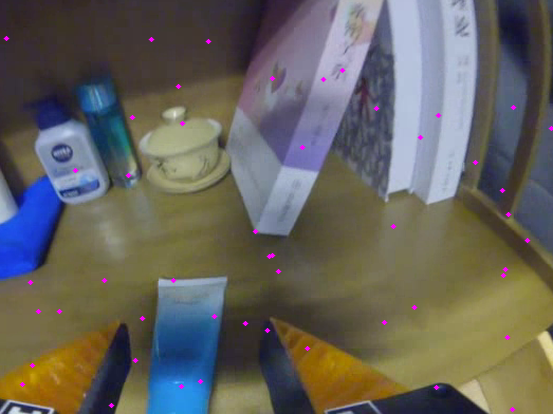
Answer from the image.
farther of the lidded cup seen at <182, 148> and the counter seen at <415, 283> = The lidded cup
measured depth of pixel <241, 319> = 194mm
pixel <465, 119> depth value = 221mm
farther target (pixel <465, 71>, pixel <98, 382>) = Pixel <465, 71>
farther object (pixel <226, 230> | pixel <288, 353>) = Pixel <226, 230>
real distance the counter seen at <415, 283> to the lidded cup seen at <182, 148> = 217mm
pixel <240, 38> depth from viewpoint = 306mm
